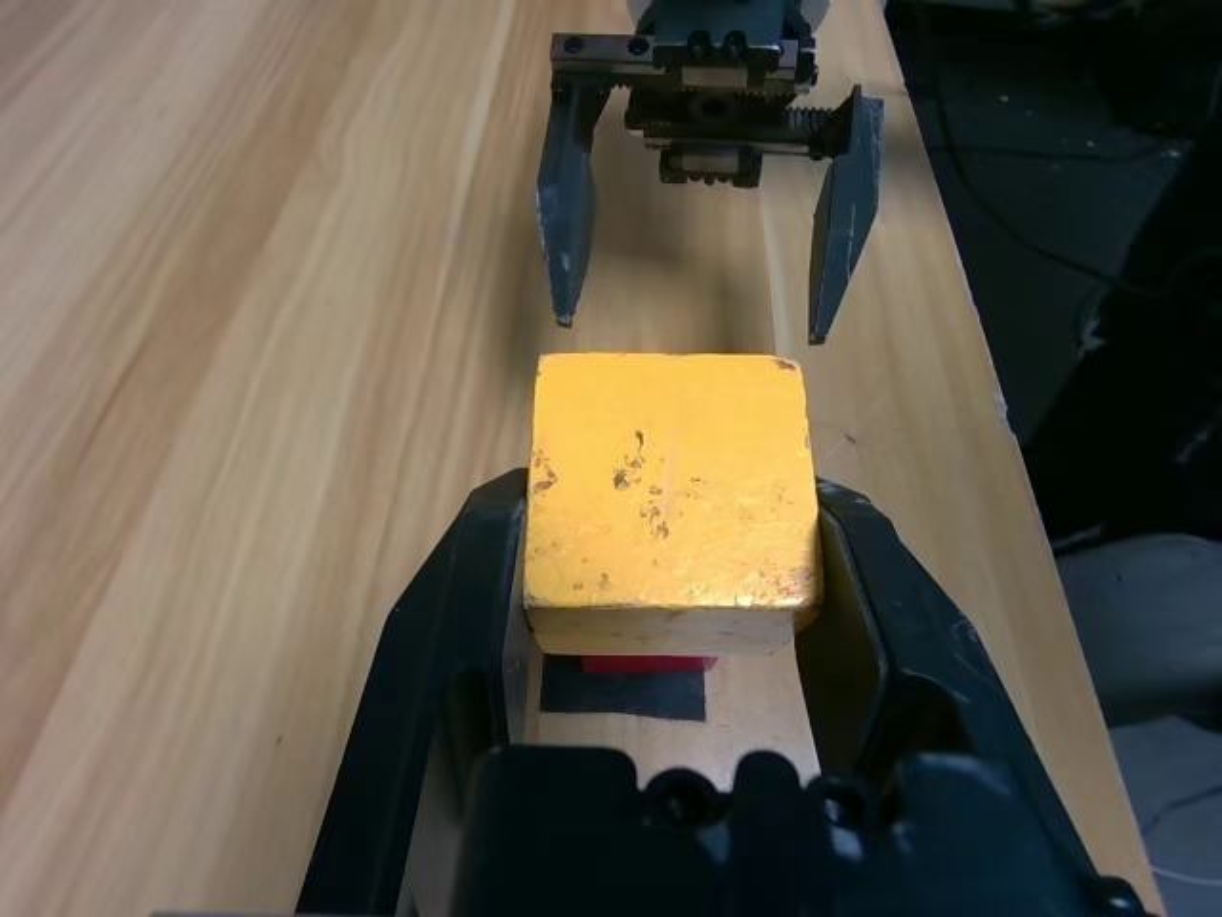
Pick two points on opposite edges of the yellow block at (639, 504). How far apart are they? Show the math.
Actual size ≈ 3.9 cm
Endpoints: (529, 504), (814, 504)
Size in pixels = 814 − 529 = 285 px
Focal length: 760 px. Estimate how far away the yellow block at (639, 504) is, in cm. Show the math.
Depth = focal length × actual size / size in pixels = 760 × 3.9 / 285 = 10.4 cm
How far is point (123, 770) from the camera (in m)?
0.208
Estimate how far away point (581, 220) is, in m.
0.238
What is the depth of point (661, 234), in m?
0.348
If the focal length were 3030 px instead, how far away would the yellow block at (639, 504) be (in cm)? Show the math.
Depth = focal length × actual size / size in pixels = 3030 × 3.9 / 285 = 41.5 cm
